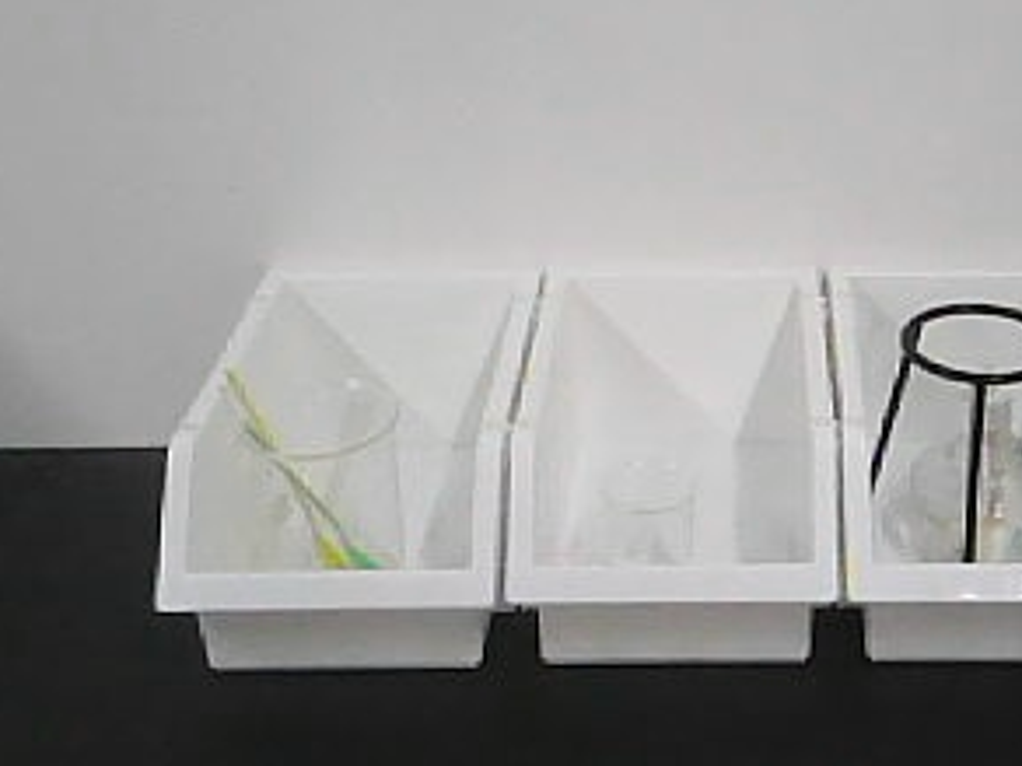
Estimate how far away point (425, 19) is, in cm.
91.2
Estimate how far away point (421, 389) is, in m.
0.99
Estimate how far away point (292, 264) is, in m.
0.97
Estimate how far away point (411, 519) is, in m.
0.94
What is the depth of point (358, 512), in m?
0.94
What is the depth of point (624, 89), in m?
0.94
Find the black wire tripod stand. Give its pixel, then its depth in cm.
(981, 341), 98.1 cm
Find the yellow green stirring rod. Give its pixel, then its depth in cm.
(334, 533), 90.3 cm
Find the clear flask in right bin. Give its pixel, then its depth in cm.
(988, 491), 89.8 cm
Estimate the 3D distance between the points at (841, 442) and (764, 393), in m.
0.18
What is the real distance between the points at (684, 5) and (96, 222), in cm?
35.5
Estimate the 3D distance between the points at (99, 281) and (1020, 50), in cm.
53.4
